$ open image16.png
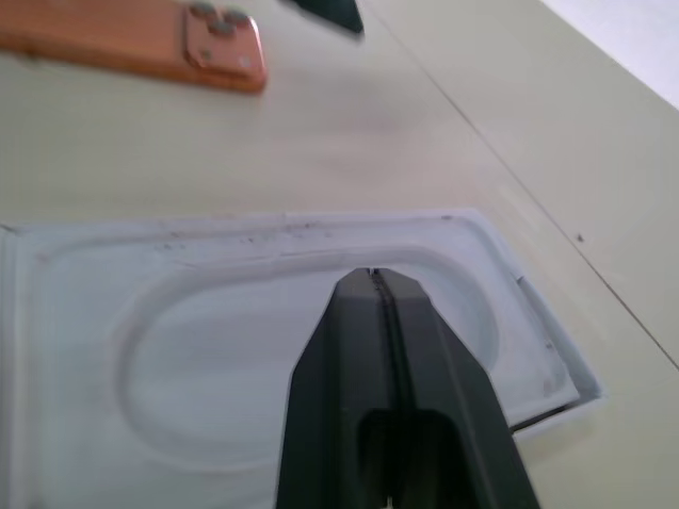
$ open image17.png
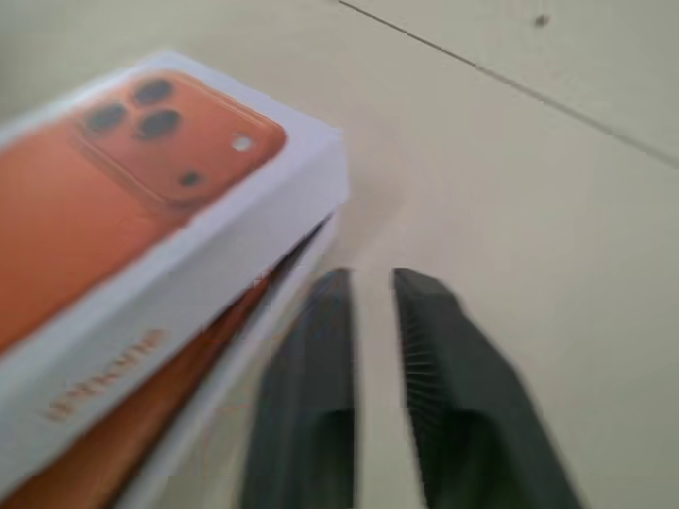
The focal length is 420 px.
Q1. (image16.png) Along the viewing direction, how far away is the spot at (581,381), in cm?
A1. roughly 16.8 centimetres

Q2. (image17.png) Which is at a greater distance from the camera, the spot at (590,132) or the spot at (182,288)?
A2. the spot at (590,132)

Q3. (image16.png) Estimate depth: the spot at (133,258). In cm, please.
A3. roughly 12.8 centimetres

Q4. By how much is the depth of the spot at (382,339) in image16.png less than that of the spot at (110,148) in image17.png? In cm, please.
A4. 6.6 centimetres

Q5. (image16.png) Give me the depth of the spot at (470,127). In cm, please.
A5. roughly 30.3 centimetres

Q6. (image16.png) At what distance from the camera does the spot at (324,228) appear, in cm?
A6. roughly 15.9 centimetres

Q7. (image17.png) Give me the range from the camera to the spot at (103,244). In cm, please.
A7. roughly 11.0 centimetres

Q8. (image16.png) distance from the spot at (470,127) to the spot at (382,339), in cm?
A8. roughly 27.2 centimetres

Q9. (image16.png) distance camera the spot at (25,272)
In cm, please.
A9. roughly 11.7 centimetres

